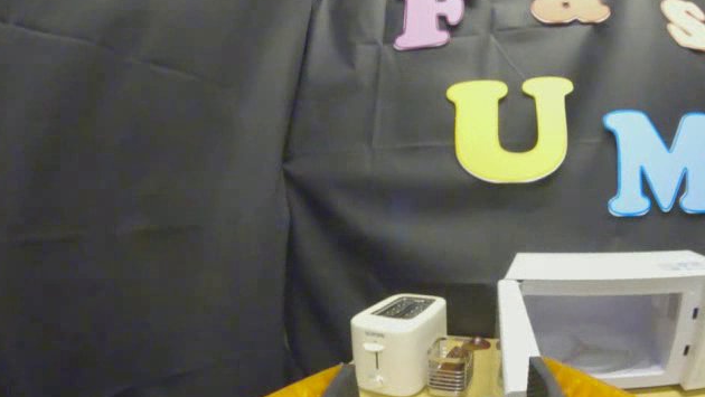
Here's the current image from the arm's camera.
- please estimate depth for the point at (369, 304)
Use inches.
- Estimated at 39.9 inches.
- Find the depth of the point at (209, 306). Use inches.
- The depth is 31.4 inches.
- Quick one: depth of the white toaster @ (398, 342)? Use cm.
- Around 57.3 centimetres.
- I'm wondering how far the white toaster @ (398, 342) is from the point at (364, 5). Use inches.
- I get 48.8 inches.
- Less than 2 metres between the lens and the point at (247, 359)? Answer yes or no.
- Yes
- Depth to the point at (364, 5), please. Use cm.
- Depth: 115.3 centimetres.
